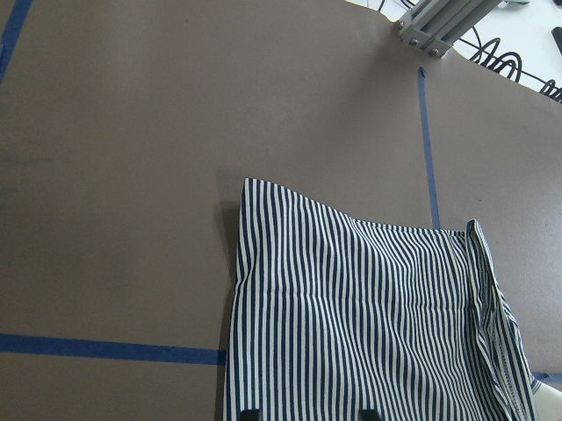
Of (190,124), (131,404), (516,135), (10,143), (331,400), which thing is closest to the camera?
(131,404)

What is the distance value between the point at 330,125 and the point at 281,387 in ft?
0.797

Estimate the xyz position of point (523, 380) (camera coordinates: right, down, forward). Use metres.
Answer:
(0.218, 0.151, 0.365)

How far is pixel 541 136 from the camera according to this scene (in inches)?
22.33

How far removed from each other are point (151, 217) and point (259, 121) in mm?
134

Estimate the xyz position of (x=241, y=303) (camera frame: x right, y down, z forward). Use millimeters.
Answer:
(-29, 66, 296)

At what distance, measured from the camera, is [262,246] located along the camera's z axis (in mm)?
312

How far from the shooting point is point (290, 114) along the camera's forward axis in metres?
0.385

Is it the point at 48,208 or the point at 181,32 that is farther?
the point at 181,32

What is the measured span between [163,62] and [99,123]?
8.1 cm

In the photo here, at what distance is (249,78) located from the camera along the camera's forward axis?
1.242 ft

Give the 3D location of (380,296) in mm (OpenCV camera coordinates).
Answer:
(84, 71, 347)

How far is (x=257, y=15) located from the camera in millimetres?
410

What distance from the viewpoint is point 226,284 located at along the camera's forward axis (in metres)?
0.304

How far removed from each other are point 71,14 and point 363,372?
0.365 metres

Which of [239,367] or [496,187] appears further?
[496,187]

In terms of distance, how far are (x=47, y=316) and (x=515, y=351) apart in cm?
38.8

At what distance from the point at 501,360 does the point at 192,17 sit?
0.424 meters

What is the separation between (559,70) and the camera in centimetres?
87.1

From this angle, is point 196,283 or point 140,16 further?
point 140,16

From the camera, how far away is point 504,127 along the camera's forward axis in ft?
1.753

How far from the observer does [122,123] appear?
0.311 metres

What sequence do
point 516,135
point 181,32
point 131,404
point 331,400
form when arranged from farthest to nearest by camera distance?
point 516,135 → point 181,32 → point 331,400 → point 131,404
